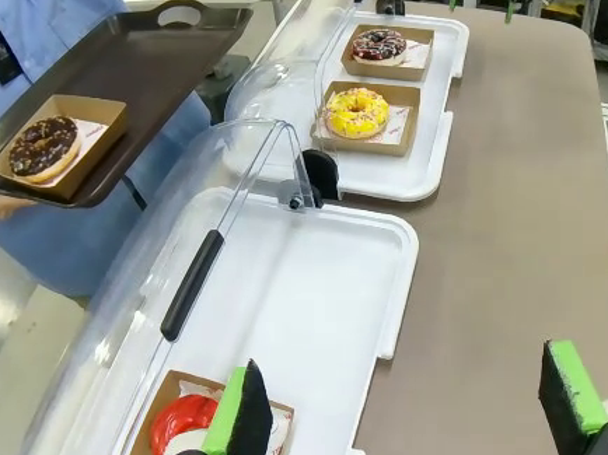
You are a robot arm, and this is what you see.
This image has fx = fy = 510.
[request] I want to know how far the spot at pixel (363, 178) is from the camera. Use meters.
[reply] 0.663 m
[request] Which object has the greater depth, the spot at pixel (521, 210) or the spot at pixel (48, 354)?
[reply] the spot at pixel (48, 354)
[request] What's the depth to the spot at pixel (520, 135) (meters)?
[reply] 0.697 m
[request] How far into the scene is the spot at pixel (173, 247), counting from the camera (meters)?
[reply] 0.409 m
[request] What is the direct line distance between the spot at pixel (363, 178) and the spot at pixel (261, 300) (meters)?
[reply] 0.213 m
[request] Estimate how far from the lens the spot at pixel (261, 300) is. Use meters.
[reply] 0.578 m
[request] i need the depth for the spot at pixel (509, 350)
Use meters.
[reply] 0.504 m
